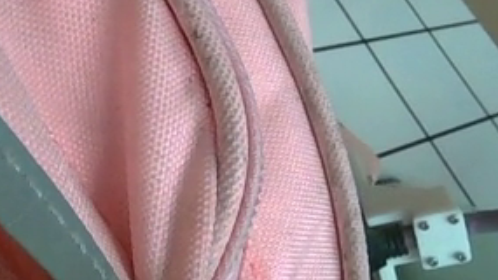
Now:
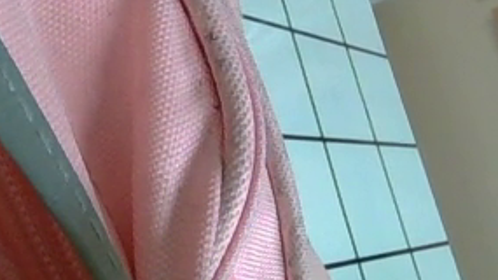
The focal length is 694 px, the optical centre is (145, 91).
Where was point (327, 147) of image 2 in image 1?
[371, 47]
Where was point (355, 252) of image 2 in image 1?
[424, 132]
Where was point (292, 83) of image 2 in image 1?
[319, 0]
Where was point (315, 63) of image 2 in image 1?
out of view
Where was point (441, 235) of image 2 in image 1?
out of view
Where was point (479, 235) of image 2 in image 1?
out of view
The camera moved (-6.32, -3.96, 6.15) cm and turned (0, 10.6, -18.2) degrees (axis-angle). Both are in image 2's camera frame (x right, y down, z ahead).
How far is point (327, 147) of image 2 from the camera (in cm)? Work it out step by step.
Match in image 1: (371, 47)
Lens distortion: small
Without the rotation = (371, 47) rotated by (0, -10.6, 18.2) degrees = (240, 99)
Parallax in x = 240 - 327 = -87 px
Pixels from centre = 240 - 145 = 95 px
Depth = (focal length * move right - pixels from centre * move ahead) / parallax = (694 * (-6.32) - 95 * 6.15) / (-87) = (-4386.08 - 584.25) / (-87) = -4970.33 / (-87) = 57.1 cm
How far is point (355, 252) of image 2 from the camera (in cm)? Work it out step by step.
Match in image 1: (424, 132)
Lens distortion: small
Without the rotation = (424, 132) rotated by (0, -10.6, 18.2) degrees = (261, 191)
Parallax in x = 261 - 355 = -94 px
Pixels from centre = 261 - 145 = 116 px
Depth = (focal length * move right - pixels from centre * move ahead) / parallax = (694 * (-6.32) - 116 * 6.15) / (-94) = (-4386.08 - 713.4) / (-94) = -5099.48 / (-94) = 54.2 cm
